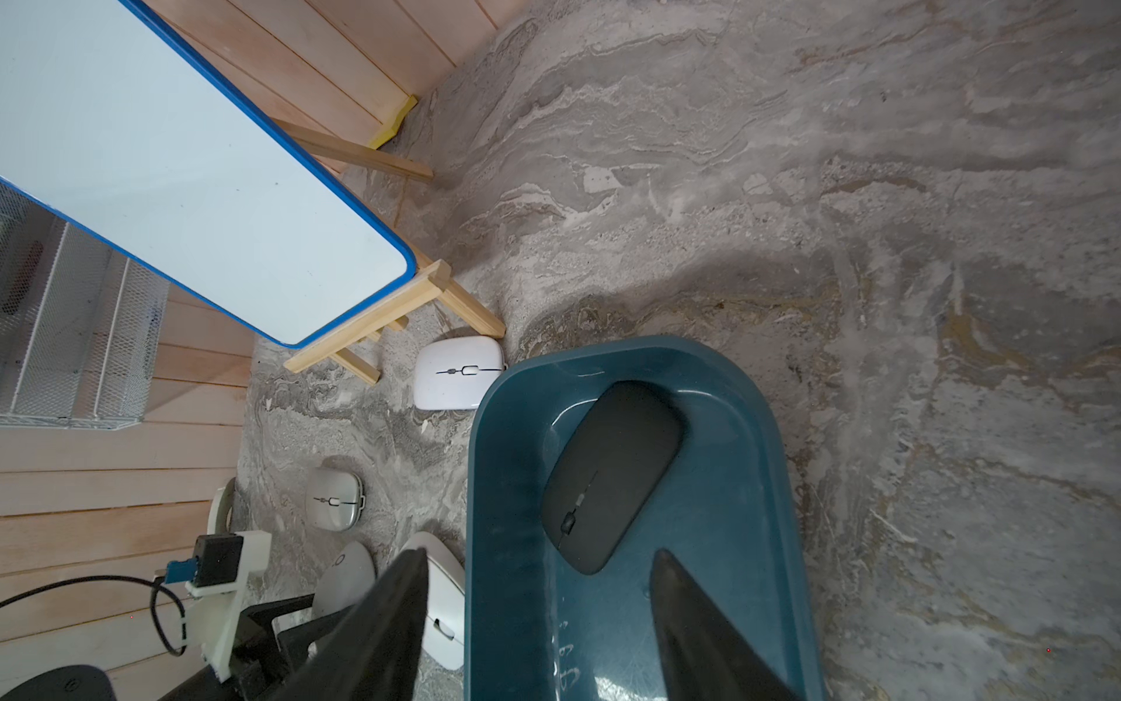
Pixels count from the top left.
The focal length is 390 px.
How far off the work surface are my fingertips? Approximately 0.159 m
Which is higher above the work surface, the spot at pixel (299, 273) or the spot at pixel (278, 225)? The spot at pixel (278, 225)
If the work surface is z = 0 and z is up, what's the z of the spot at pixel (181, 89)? Approximately 0.218 m
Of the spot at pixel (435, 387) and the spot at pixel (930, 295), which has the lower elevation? The spot at pixel (930, 295)
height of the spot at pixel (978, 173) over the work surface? Approximately 0.000 m
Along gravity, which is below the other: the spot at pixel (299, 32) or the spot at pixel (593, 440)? The spot at pixel (593, 440)
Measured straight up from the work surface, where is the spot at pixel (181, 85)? Approximately 0.219 m
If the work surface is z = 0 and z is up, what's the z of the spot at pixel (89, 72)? Approximately 0.249 m
